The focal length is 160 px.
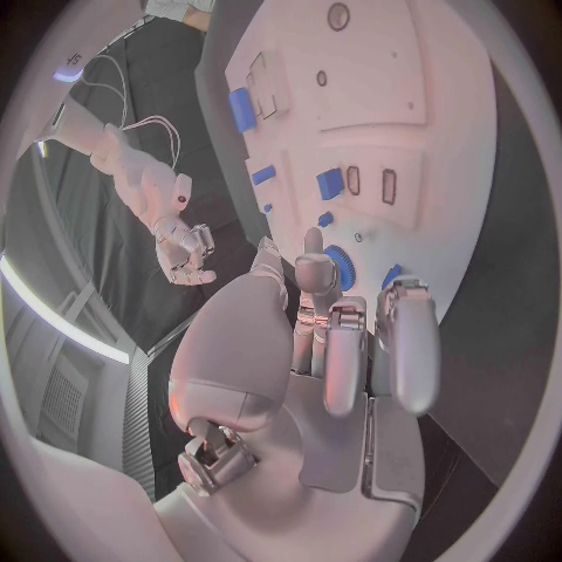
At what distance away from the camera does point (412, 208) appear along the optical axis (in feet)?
0.32

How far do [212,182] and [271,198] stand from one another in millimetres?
880

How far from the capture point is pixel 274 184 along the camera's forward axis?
0.880 ft

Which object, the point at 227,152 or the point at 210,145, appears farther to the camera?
the point at 210,145

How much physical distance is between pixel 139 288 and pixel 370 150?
1377 mm

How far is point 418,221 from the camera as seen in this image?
102mm

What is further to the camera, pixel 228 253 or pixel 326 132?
pixel 228 253

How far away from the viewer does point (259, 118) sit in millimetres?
214

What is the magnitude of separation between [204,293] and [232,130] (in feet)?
3.63

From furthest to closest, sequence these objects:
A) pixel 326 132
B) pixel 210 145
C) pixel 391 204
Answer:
pixel 210 145 → pixel 326 132 → pixel 391 204

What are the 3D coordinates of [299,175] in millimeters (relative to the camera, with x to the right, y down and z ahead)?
(22, -125, 212)

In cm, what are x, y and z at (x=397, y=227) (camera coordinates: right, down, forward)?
(10.7, -4.1, 12.5)

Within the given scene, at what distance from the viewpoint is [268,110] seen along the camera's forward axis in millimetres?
158

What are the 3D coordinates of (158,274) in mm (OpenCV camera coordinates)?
(-911, -47, 952)

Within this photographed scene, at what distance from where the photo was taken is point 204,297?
1217 mm

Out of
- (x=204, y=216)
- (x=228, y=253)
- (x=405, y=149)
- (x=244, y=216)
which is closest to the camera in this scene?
(x=405, y=149)

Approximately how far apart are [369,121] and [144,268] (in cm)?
131.0

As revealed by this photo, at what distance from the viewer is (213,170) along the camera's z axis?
91.4 cm

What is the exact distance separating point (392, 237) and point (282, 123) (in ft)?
0.60

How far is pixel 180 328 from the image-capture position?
45.67 inches

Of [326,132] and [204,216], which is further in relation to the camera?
[204,216]

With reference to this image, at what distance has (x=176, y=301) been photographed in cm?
109.7

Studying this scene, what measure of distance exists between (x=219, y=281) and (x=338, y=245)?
1.16 meters
